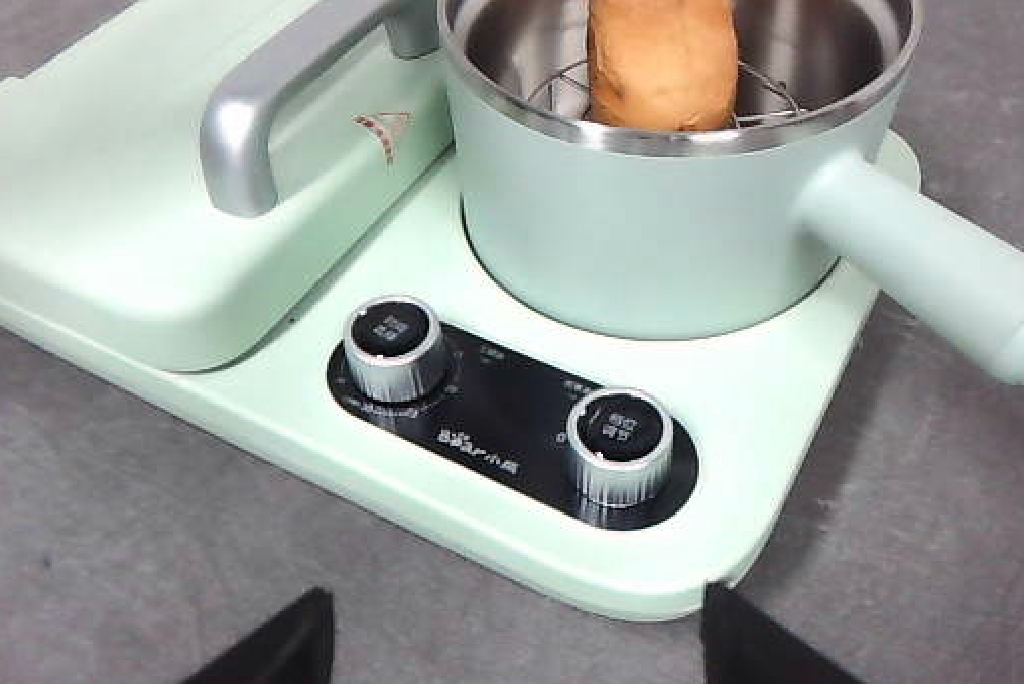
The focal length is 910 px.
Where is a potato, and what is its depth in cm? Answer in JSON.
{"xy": [662, 33], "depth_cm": 30.4}
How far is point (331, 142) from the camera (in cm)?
34.2
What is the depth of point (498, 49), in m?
0.34
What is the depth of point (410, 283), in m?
0.35
